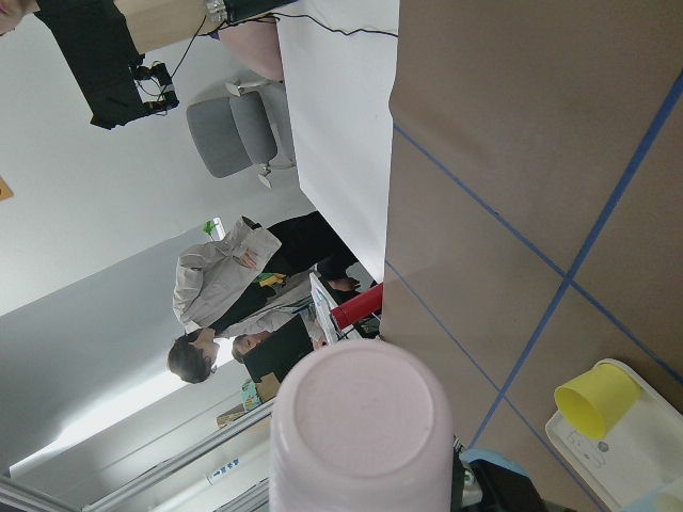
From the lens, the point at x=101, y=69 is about 113.8 cm away.
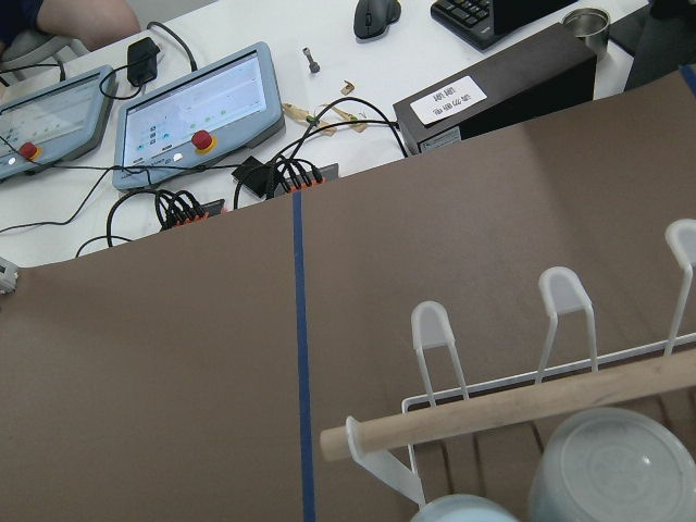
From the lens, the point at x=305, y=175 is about 64.7 cm away.
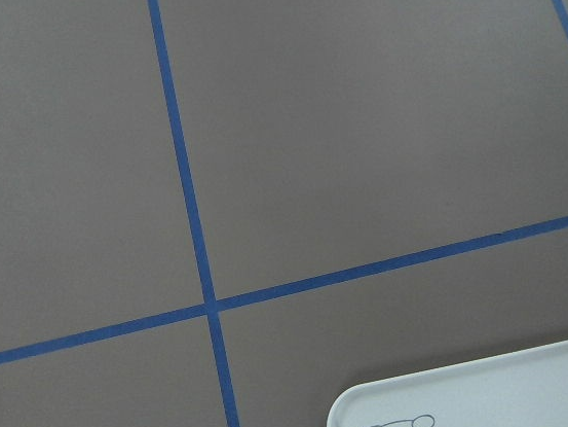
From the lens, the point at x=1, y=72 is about 47.6 cm away.
